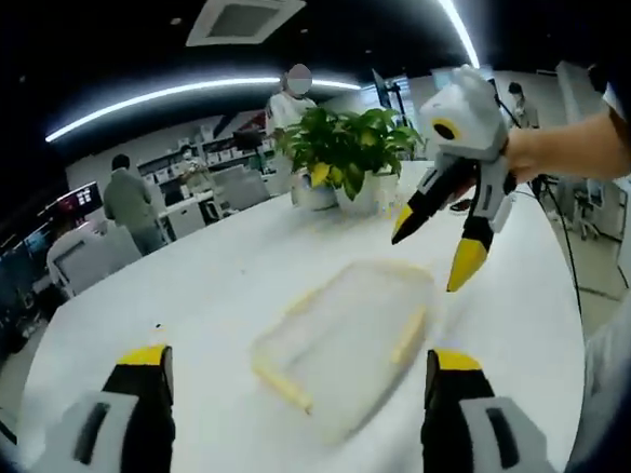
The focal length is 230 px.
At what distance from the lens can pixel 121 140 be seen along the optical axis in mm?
3442

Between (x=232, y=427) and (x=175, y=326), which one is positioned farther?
(x=175, y=326)

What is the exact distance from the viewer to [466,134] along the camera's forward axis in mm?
156

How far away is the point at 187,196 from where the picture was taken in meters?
4.165

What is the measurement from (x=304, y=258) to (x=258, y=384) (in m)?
0.288

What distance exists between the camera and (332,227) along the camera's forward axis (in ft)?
1.981

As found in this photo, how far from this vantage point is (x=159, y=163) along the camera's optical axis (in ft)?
13.521

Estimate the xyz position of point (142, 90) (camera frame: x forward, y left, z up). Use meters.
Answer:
(2.570, 3.061, 2.721)

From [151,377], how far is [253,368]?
0.190 meters

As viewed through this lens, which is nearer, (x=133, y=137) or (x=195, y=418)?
(x=195, y=418)

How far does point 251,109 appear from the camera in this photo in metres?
5.349

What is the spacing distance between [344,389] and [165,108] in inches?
217.45

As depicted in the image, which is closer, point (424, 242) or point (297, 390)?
point (297, 390)

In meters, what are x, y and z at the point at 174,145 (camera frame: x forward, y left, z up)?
(4.345, 3.288, 2.208)

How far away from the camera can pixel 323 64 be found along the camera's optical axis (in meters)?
4.062

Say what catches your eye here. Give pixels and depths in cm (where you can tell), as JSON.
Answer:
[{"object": "potted green plant", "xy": [347, 149], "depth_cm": 54.1}, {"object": "white table", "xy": [176, 302], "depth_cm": 38.6}, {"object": "clear plastic container", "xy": [343, 334]}]

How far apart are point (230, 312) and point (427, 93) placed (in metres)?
5.705

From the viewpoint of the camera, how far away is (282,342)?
0.853ft
